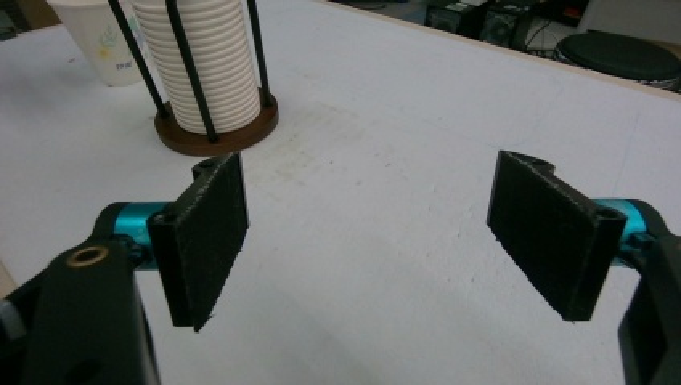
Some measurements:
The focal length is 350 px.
(1) How much greater is the camera distance to the surface at column 511, row 180 than to the surface at column 191, row 198?
(1) 1.0 cm
(2) 2.2 cm
Solution: (2)
(2) Check whether the distance from the camera to the surface at column 436, row 55 exceeds 80 cm.
(1) No
(2) Yes
Solution: (1)
(3) Give me the depth of the surface at column 458, row 132.
(1) 62.7 cm
(2) 259.0 cm
(3) 30.9 cm
(4) 127.4 cm
Solution: (3)
(4) Is the surface at column 191, row 114 less than 50 cm out from the lens?
(1) Yes
(2) No
Solution: (1)
(5) I'd like the distance from the camera to the surface at column 286, row 162.
(1) 44.9 cm
(2) 27.7 cm
Solution: (2)
(6) Say how far the surface at column 436, row 55 is from the surface at column 511, row 180.
(1) 18.7 cm
(2) 37.2 cm
(3) 9.4 cm
(4) 73.9 cm
Solution: (2)
(7) Estimate the distance that separates the surface at column 191, row 114 and the surface at column 458, row 132.
(1) 39.4 cm
(2) 22.4 cm
(3) 12.8 cm
Solution: (2)
(8) Estimate depth: the surface at column 124, row 178.
(1) 8.2 cm
(2) 14.7 cm
(3) 4.6 cm
(4) 26.2 cm
Solution: (4)
